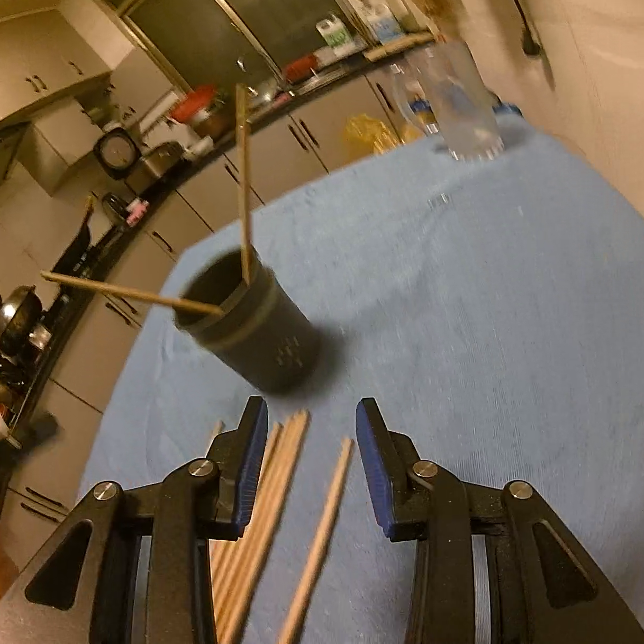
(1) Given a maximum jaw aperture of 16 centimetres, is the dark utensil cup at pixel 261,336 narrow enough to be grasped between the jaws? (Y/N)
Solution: Y
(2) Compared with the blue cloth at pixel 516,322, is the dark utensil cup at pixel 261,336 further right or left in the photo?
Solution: left
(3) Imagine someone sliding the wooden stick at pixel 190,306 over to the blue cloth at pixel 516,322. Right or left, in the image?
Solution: right
